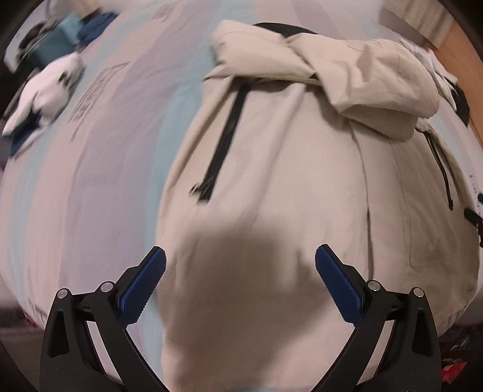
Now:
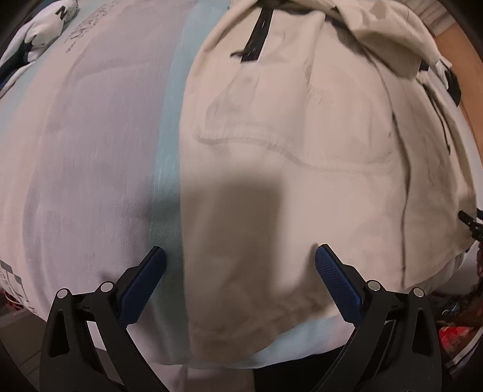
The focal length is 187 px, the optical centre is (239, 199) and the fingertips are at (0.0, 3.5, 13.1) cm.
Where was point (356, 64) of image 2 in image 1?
[334, 150]
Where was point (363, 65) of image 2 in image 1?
[342, 149]
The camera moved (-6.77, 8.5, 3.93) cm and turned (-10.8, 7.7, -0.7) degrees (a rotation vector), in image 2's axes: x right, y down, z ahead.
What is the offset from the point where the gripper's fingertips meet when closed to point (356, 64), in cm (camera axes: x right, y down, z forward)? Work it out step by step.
Match in image 1: (334, 150)
Lens distortion: too large to triangulate
Depth ≈ 14.2 cm
Right of the camera ≈ 13.7 cm
Down from the camera ≈ -15.9 cm
From the fingertips = (right, down, depth) − fingertips = (13.7, -15.9, 14.2) − (0.0, 3.5, 13.1) = (13.7, -19.4, 1.1) cm
Would closing now pinch that exact spot? no
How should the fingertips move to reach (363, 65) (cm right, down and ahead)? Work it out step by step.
Match in image 1: (342, 149)
Lens distortion: too large to triangulate
Depth ≈ 14.4 cm
Right of the camera ≈ 15.0 cm
Down from the camera ≈ -16.3 cm
From the fingertips = (right, down, depth) − fingertips = (15.0, -16.3, 14.4) − (0.0, 3.5, 13.1) = (15.0, -19.8, 1.3) cm
Would closing now pinch that exact spot? no
